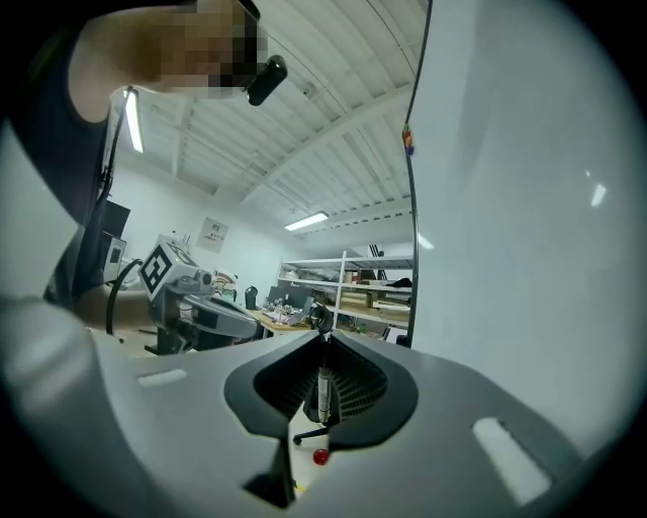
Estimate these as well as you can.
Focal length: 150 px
Prompt: I want to know how far the spot at 383,242 is from the spot at 455,209. (in m)
Response: The actual distance between the spot at 383,242 and the spot at 455,209 is close to 2.94 m.

Prompt: dist the spot at 333,241 to the spot at 406,309? (in m)
Response: As the crow flies, the spot at 333,241 to the spot at 406,309 is 2.30 m.

Prompt: How far is the spot at 233,150 from me, looking through this camera? (in m)
Response: The distance from the camera to the spot at 233,150 comes out to 1.72 m.

